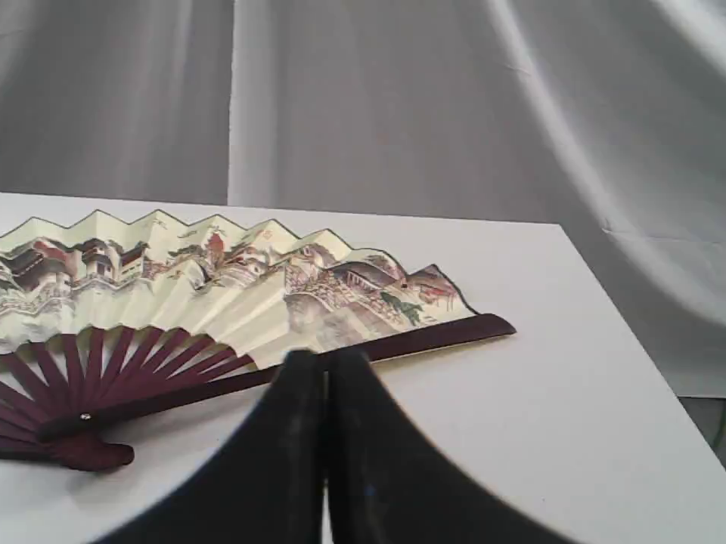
farther-by the spot at pixel 159,51 vs the spot at pixel 224,468 (meters):
1.22
depth at the spot at pixel 624,388 (meters):
0.47
the spot at pixel 374,61 camera distance (meters):
1.34
depth reading for the spot at pixel 366,40 (meters):
1.33
